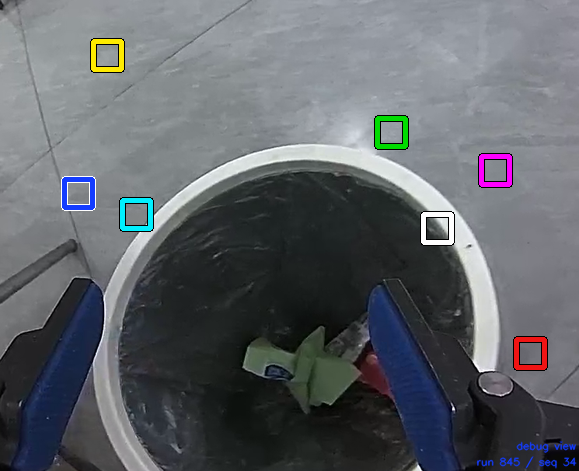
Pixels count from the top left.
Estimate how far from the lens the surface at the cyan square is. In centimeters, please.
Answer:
67.0 cm
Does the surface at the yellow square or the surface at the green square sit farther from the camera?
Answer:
the surface at the yellow square
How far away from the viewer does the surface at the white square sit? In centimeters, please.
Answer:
26.2 cm
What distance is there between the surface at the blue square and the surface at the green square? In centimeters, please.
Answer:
49.8 cm
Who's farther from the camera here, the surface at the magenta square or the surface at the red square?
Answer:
the surface at the magenta square
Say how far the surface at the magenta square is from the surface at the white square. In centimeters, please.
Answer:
32.1 cm
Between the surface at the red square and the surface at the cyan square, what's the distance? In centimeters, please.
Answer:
54.4 cm
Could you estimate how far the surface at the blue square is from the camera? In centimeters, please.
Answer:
72.8 cm
